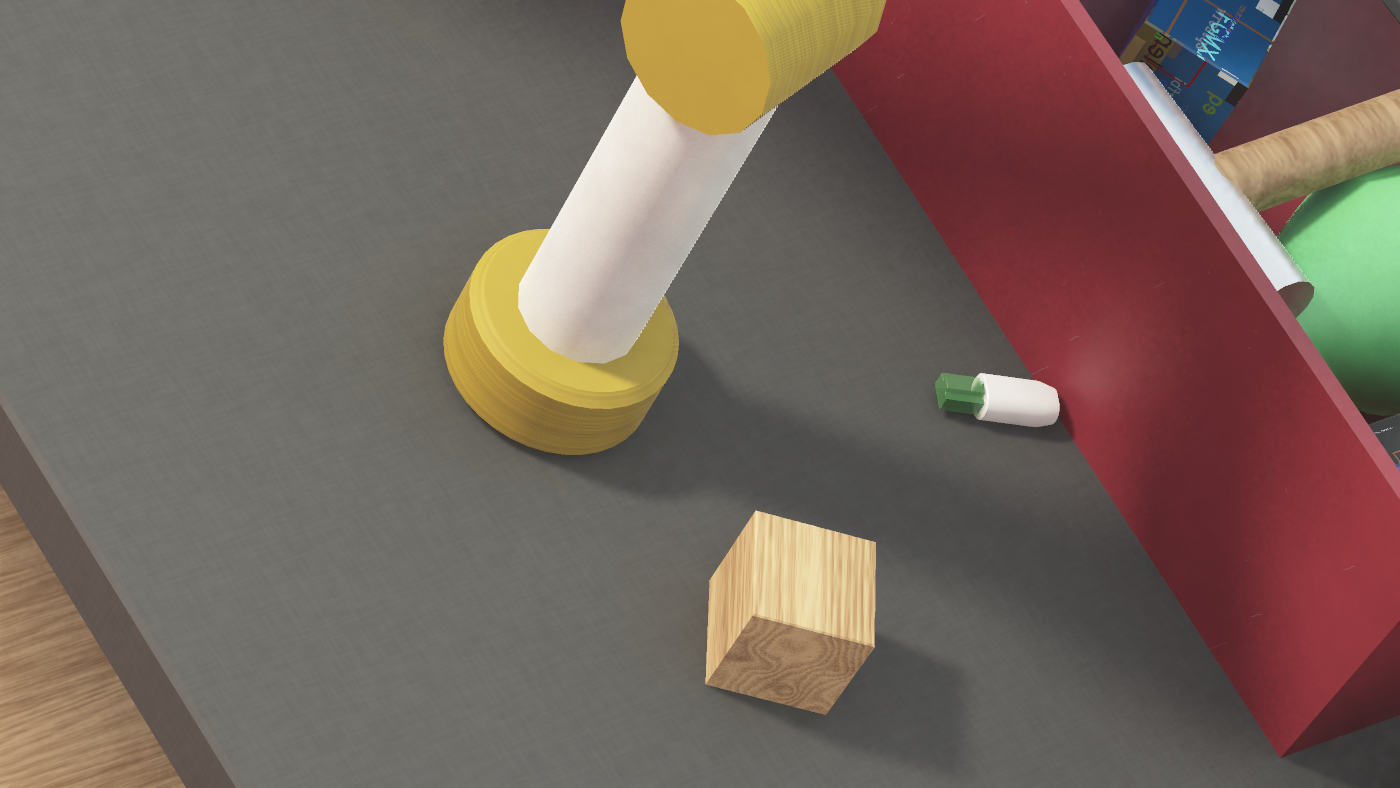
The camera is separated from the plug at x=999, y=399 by 1.68 m.
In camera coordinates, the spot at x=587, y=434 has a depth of 1.60 m.
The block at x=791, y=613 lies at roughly 1.55 m from the camera.
